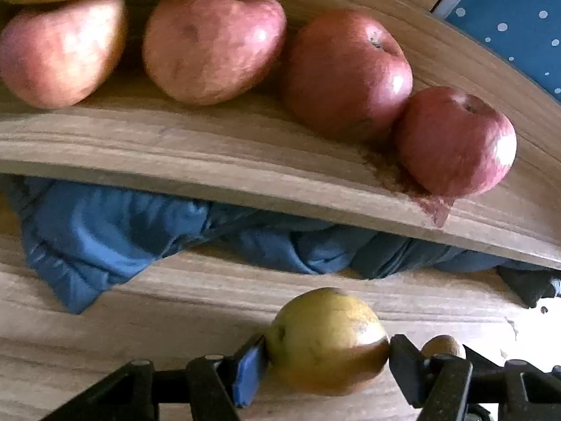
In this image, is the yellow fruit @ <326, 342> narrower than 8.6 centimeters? Yep
